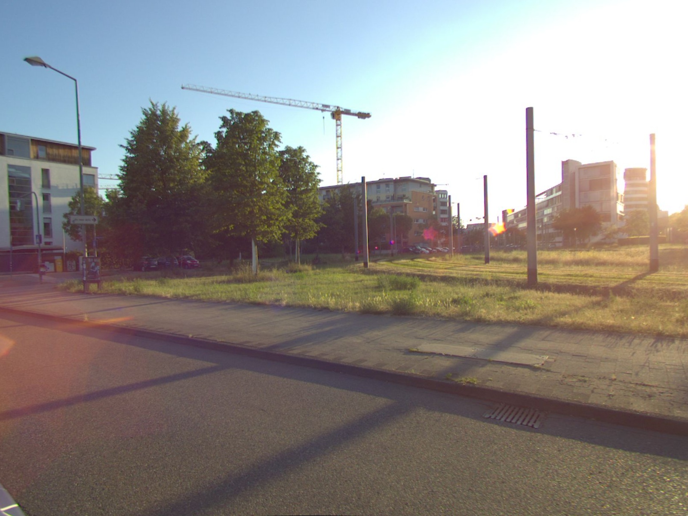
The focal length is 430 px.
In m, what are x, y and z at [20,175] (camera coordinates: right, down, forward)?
(-36.21, -9.01, 45.67)

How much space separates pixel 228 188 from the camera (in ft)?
63.2

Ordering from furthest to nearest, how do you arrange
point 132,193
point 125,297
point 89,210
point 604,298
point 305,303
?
point 89,210 > point 132,193 > point 125,297 > point 604,298 > point 305,303

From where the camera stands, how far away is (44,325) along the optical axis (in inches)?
386

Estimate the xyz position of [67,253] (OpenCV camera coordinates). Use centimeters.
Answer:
(-3328, -47, 4951)

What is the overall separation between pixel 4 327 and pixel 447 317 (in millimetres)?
10156

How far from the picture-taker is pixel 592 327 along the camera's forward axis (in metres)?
7.26

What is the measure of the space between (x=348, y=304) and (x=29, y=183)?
5225cm

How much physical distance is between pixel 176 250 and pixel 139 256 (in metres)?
2.25

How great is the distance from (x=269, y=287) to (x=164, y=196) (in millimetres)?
12509

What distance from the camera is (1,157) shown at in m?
44.3

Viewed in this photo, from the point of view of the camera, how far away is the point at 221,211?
19585mm

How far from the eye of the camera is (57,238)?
48.6 metres

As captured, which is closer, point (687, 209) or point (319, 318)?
point (319, 318)

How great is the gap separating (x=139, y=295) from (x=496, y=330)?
1219cm

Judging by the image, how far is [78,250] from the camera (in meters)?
50.5

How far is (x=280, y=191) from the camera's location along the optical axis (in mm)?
19913

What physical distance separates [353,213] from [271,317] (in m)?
41.8

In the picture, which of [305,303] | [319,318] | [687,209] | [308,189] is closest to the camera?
[319,318]

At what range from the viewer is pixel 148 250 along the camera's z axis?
1022 inches

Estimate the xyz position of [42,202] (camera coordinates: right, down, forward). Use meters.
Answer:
(-35.04, -6.26, 47.56)

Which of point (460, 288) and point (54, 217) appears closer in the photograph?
point (460, 288)

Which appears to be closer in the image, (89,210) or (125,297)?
(125,297)
